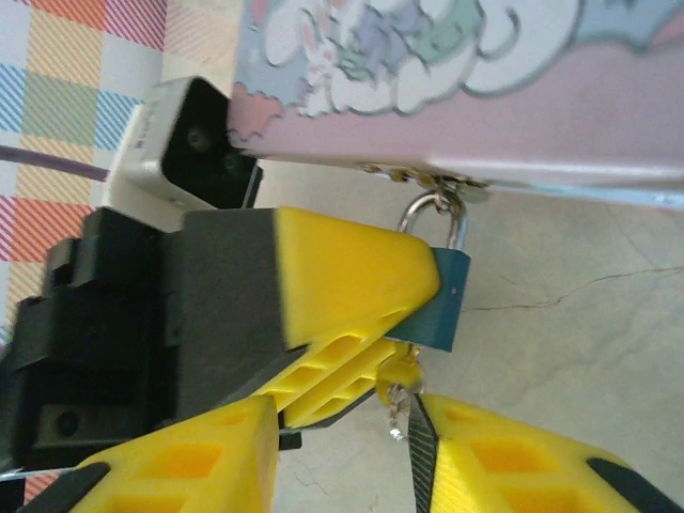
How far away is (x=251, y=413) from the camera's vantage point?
8.0 cm

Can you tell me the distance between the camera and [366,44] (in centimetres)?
9.3

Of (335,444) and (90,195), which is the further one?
(90,195)

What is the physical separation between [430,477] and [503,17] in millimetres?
81

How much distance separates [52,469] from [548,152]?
0.407 ft

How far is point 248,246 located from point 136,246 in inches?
1.67

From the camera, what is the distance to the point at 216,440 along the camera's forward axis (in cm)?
7.1

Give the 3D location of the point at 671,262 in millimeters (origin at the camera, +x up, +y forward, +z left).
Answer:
(-1, 105, -85)

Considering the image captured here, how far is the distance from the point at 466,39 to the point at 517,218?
8.1cm

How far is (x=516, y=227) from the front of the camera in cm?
14.0

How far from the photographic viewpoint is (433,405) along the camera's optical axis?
8.2 centimetres

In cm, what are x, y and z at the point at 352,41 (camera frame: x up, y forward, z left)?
(5.0, 9.7, -0.4)

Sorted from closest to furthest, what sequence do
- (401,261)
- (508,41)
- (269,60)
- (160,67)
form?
(508,41), (401,261), (269,60), (160,67)

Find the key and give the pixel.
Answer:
(400,371)

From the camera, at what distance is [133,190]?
15.4 cm

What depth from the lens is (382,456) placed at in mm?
186

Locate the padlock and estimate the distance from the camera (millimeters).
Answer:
[445,302], 101 millimeters

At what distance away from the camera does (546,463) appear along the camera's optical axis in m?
0.06

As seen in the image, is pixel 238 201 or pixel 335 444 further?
pixel 335 444
